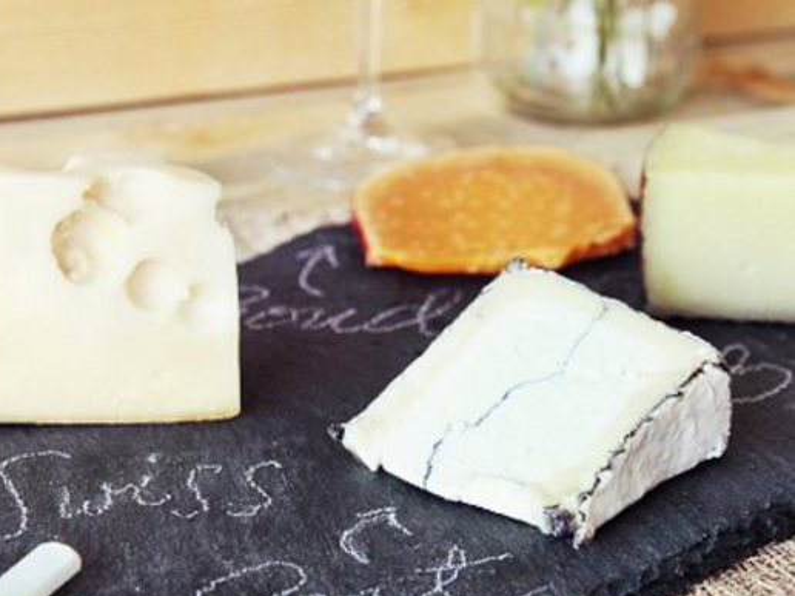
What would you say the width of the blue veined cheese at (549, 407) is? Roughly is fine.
Around 7 cm across.
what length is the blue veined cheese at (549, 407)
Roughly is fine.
Around 11 cm long.
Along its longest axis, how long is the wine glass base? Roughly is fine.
7 cm, roughly.
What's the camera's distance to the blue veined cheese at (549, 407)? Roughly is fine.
The blue veined cheese at (549, 407) sits about 73 cm away.
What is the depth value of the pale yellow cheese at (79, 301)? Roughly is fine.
Approximately 76 cm.
